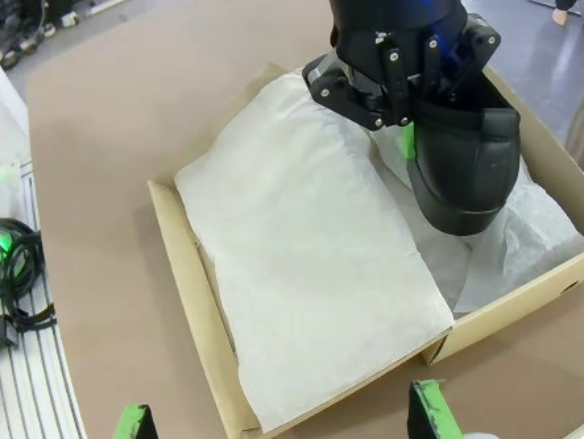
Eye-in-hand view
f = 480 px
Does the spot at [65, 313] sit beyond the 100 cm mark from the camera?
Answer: no
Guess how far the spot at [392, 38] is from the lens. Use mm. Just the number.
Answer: 244
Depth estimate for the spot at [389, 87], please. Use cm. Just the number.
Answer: 27.1
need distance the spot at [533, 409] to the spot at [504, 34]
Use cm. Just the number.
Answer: 185.7
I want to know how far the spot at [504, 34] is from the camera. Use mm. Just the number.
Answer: 1836
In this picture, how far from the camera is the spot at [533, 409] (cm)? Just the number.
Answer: 41.2
